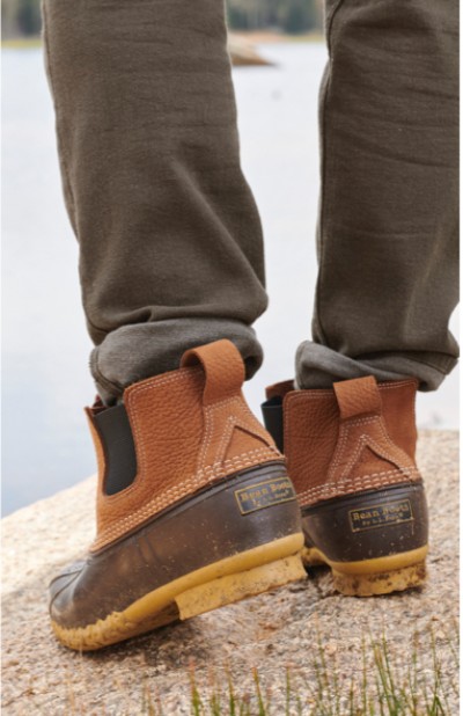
The width of the leather pull tab at <218, 369> is 3.3 cm.
In reality, the tan leather boot upper at <182, 438> is 10.9 cm wide.
The maximum extent of the boot heel at <239, 586> is roughly 10.6 cm.
Looking through the camera, the tan leather boot upper at <182, 438> is about 118.5 cm away.
